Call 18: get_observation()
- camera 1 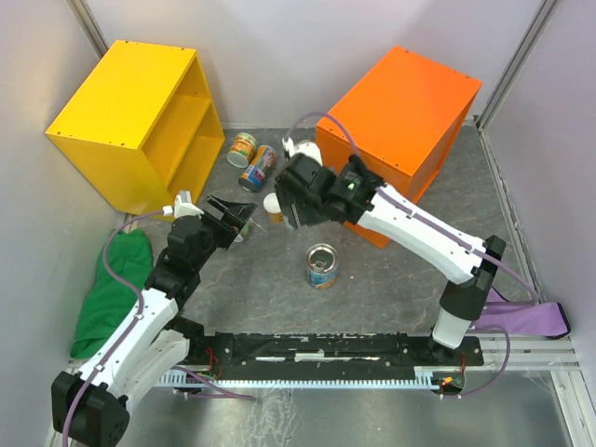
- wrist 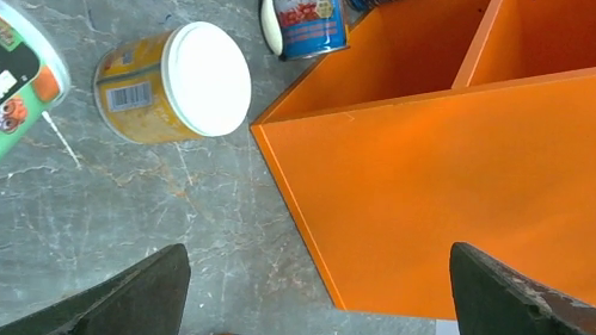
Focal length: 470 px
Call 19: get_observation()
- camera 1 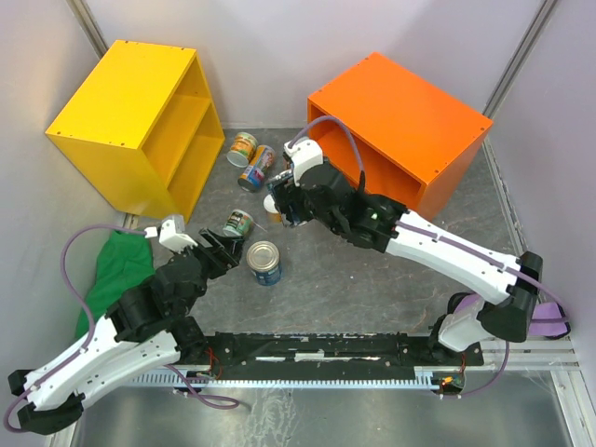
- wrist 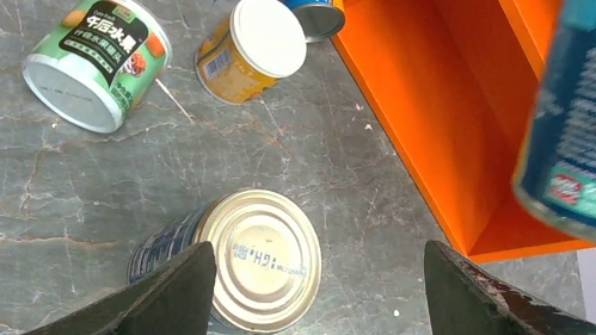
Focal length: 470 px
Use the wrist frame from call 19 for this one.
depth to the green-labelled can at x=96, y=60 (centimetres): 27.5
